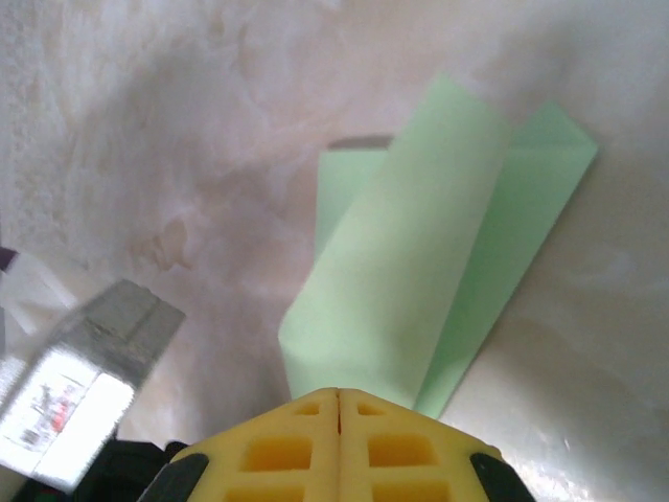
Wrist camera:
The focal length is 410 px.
true distance the spot at (433, 183) to the white sticker near (58, 413): 11 centimetres
range to the white sticker near (58, 413): 10 centimetres
the spot at (559, 337) distance to camera: 9 centimetres
